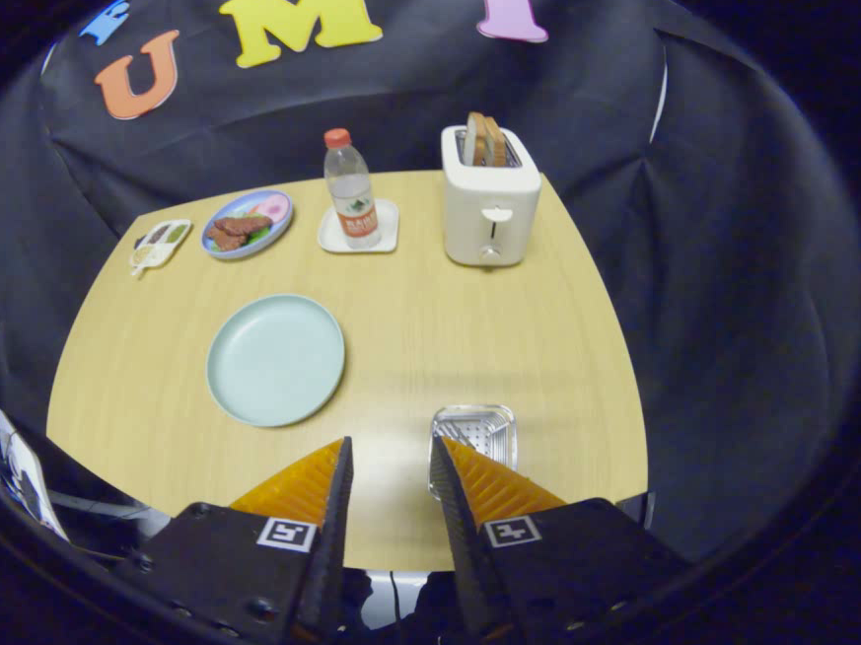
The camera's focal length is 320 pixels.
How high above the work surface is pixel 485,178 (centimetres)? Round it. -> 17cm
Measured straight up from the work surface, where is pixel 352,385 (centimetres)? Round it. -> 0cm
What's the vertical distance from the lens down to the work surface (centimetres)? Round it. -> 38cm
